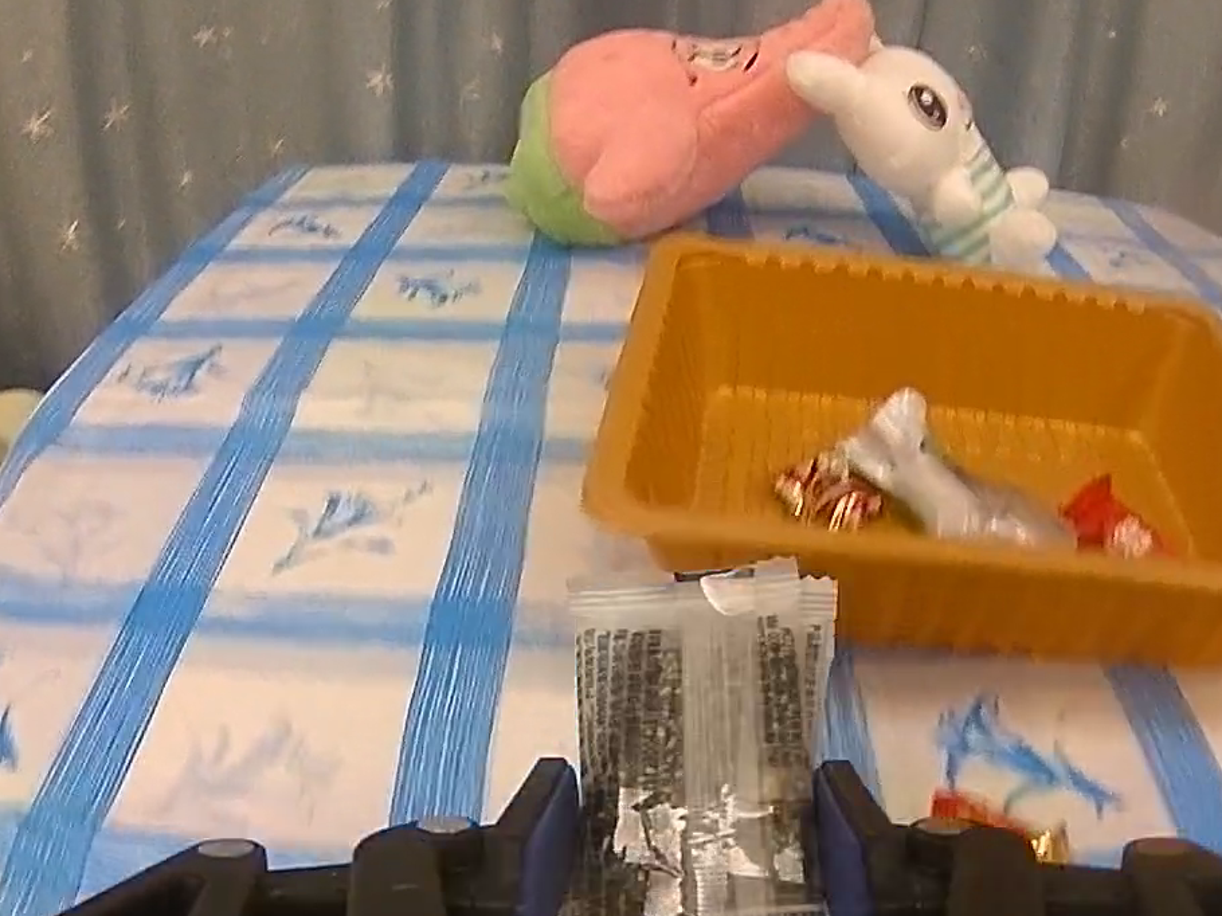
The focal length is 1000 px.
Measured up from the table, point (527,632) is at 0.0 cm.
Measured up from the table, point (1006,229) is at 4.4 cm.
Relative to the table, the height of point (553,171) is 5.4 cm.
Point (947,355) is 3.1 cm above the table.
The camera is 23.2 cm above the table.
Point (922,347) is 3.3 cm above the table.
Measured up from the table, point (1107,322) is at 5.7 cm.
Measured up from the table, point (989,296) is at 6.0 cm.
